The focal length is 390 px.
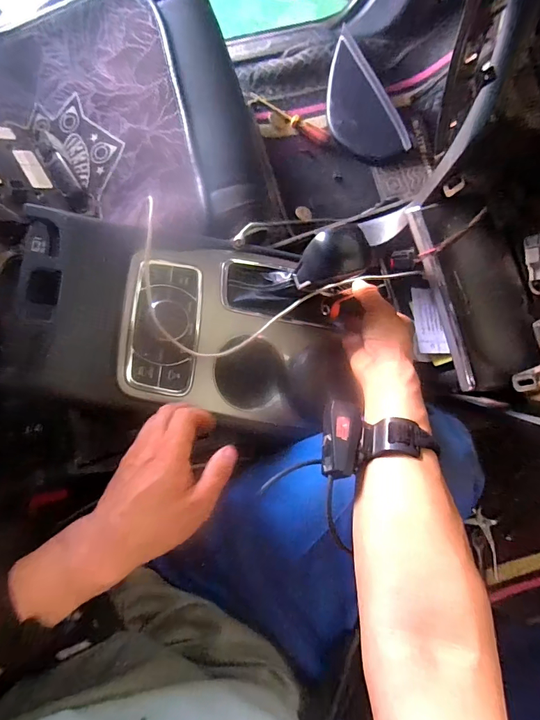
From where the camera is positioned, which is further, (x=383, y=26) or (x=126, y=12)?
(x=383, y=26)

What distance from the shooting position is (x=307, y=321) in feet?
1.71

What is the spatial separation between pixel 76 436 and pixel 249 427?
7.62 inches

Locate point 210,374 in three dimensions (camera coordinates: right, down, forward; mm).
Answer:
(-67, 17, 444)

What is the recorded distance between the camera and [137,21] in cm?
56.0

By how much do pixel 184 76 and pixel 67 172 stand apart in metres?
0.22

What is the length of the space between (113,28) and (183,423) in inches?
23.29

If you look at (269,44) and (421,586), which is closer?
(421,586)

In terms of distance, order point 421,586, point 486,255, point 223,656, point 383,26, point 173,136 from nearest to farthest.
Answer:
1. point 421,586
2. point 223,656
3. point 486,255
4. point 173,136
5. point 383,26

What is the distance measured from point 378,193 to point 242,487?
0.74 meters

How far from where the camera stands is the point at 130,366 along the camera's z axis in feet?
1.35

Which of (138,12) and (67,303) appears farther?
(138,12)

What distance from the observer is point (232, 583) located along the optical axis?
41.0 centimetres

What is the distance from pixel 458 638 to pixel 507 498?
659 mm

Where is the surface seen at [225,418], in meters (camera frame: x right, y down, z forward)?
(-0.051, 0.067, 0.453)

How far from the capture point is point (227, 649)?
373 millimetres

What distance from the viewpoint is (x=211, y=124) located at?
56.6 centimetres

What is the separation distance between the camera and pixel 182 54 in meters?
0.56

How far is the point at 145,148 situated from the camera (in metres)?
0.56

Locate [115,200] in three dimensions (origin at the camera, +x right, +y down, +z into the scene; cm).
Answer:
(-22.2, -22.9, 56.5)

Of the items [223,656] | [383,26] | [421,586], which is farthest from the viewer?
[383,26]

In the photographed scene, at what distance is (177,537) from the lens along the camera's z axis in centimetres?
31.6

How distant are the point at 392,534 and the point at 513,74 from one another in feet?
1.30
